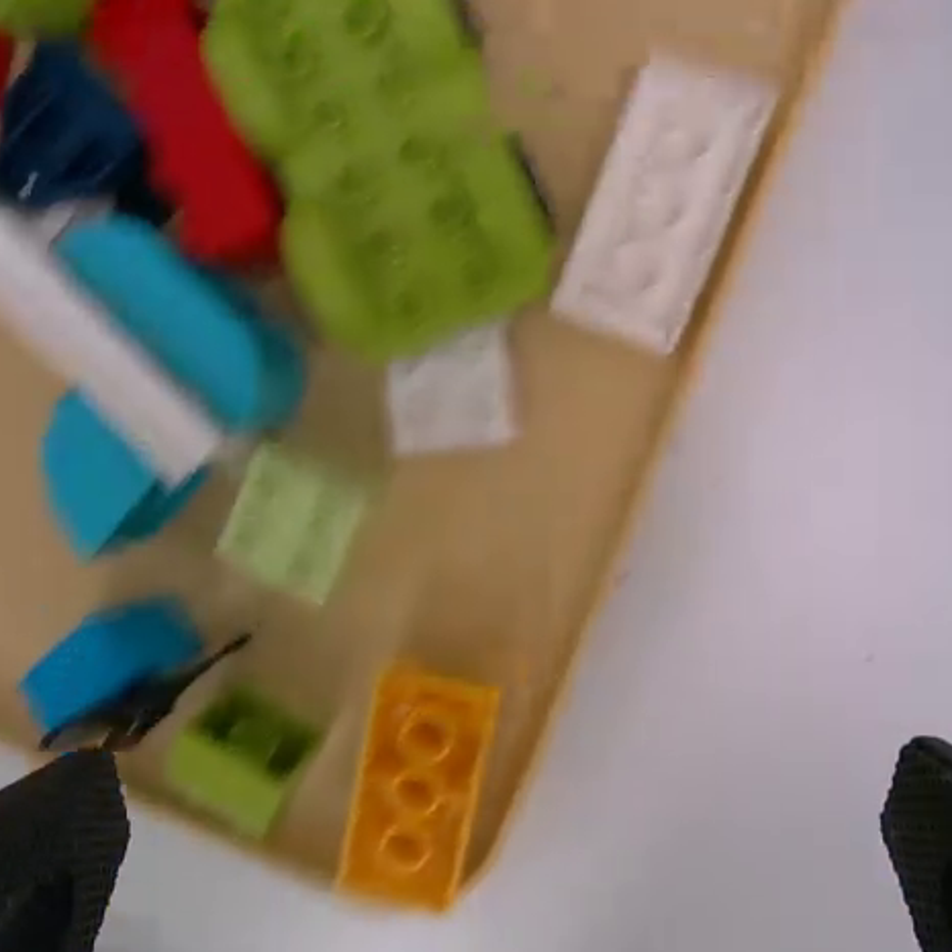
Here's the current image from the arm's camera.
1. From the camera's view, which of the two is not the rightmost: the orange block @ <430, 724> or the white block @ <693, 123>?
The orange block.
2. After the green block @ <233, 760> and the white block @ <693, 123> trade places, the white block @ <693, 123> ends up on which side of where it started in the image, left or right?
Left.
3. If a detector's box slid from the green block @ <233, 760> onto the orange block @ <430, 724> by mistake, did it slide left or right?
Right.
